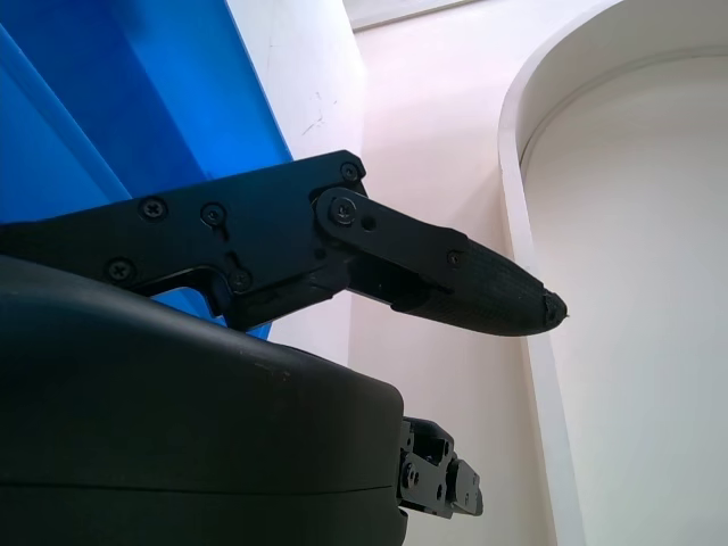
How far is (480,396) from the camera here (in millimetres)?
509

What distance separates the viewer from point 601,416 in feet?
1.543

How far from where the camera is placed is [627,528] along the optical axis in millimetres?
421

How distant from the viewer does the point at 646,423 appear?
0.457 meters

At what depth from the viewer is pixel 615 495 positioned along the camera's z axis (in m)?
0.436

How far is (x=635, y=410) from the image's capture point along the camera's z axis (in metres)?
0.465

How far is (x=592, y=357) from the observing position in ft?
1.632

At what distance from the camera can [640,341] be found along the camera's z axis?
492 mm
